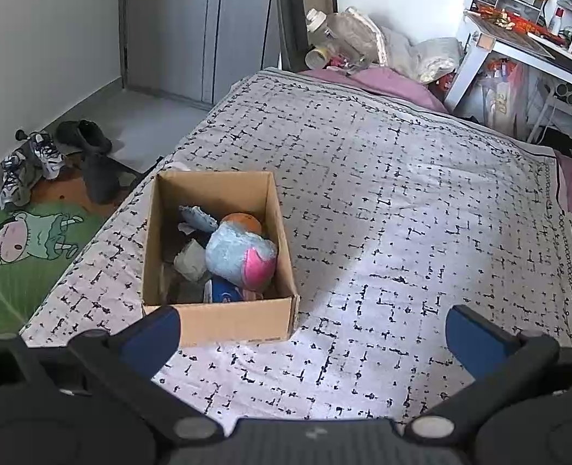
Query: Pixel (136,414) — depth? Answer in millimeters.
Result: Estimated at 65 mm.
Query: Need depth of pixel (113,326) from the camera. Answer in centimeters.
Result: The camera is 44.2 cm from pixel (113,326).
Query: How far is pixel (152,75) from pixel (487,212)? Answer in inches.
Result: I get 62.9 in.
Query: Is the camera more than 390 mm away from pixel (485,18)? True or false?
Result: true
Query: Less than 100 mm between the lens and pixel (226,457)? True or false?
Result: true
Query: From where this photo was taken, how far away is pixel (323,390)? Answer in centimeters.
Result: That's 42.5 cm.
